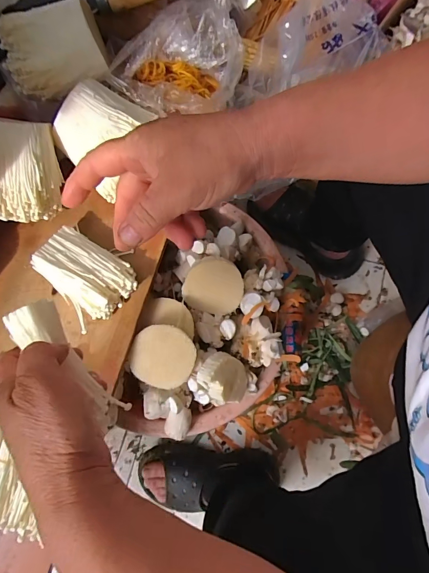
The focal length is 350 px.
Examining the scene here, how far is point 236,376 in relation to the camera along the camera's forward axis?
1.602 ft

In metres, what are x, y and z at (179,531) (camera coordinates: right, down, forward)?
(-0.021, 0.152, 0.219)

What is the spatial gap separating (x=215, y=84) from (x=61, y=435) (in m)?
0.472

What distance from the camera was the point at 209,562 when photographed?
0.205 meters

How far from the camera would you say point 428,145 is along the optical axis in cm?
24.8

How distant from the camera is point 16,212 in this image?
412 mm

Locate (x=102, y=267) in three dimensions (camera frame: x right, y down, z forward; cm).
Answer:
(-13.7, -2.3, 43.0)

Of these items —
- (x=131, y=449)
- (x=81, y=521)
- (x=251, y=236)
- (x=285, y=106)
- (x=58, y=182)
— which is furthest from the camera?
(x=131, y=449)

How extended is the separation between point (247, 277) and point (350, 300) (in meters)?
0.303

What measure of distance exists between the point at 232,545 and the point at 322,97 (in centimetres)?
29.3

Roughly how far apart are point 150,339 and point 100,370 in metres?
0.073

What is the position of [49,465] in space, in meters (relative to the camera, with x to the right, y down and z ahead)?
(-0.097, 0.105, 0.206)

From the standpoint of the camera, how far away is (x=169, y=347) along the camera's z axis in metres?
0.459

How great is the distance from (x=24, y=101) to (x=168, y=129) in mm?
322

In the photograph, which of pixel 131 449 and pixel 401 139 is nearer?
pixel 401 139

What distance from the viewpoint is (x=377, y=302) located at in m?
0.728

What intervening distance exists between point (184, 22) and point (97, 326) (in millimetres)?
388

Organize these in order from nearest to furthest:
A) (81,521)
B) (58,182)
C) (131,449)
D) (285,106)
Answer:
(81,521) < (285,106) < (58,182) < (131,449)

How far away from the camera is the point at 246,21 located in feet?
2.071

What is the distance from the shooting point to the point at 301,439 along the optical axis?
67.5 centimetres

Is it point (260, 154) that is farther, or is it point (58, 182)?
point (58, 182)

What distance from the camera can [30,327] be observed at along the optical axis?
26.4 centimetres
